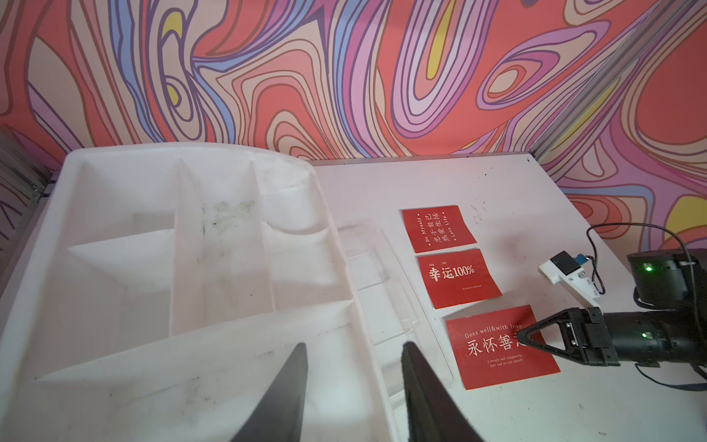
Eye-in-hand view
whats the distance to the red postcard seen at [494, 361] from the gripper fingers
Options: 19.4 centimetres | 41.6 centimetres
41.6 centimetres
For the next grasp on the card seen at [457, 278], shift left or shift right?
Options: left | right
right
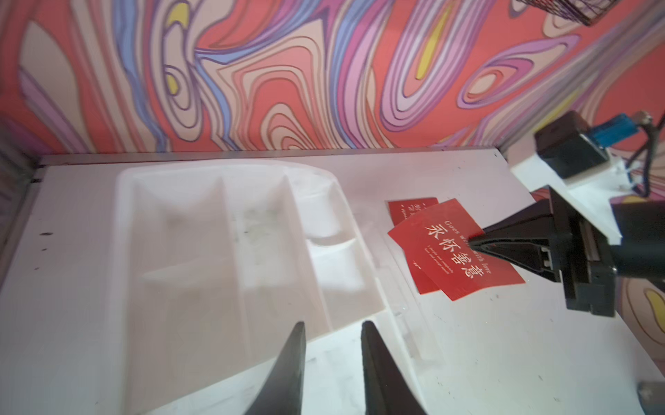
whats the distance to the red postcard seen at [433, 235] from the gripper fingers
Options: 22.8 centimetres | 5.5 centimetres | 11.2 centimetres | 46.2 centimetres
22.8 centimetres
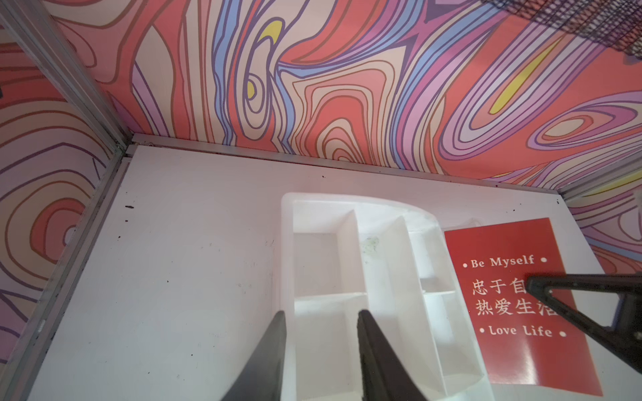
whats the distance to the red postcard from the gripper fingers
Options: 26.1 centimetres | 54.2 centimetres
26.1 centimetres
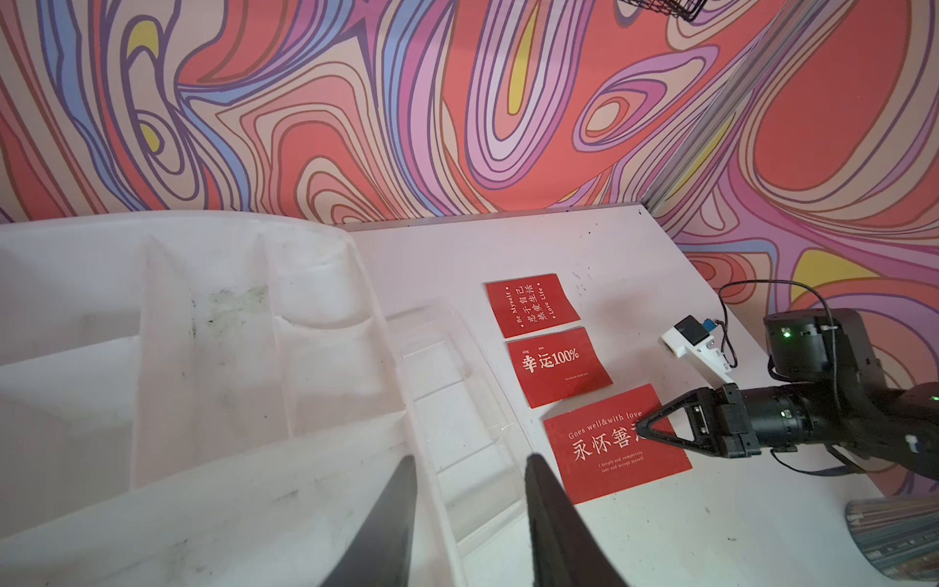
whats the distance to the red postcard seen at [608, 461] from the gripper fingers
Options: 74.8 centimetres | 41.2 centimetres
41.2 centimetres
